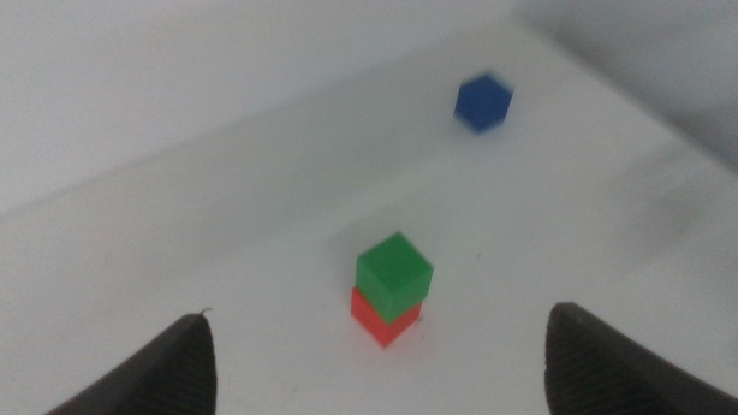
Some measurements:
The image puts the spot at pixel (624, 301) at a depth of 57 cm.
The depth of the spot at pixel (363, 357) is 53 cm.
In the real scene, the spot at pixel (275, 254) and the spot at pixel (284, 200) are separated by 8 cm, point to point.
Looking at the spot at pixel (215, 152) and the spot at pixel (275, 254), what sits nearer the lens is the spot at pixel (275, 254).
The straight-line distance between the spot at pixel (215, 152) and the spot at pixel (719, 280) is 60 cm.
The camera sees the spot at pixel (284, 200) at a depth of 66 cm.
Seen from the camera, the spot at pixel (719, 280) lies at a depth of 58 cm.
